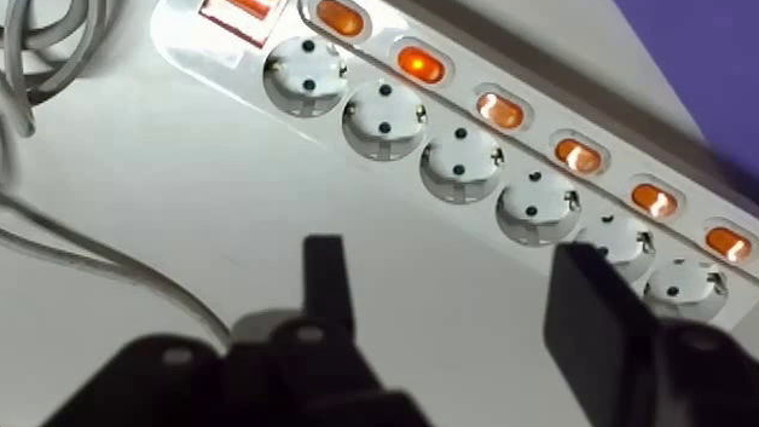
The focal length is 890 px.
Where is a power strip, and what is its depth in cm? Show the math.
Location: (279, 26)
Opposite edges: (424, 205), (503, 69)
Span in pixels = √((503 - 424)² + (205 - 69)²) = 157 px
Physical span ≈ 7.4 cm
Distance = focal length × physical span / span in pixels = 890 × 7.4 / 157 = 41.9 cm
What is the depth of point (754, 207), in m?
0.42
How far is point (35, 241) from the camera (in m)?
0.51
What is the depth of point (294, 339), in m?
0.13
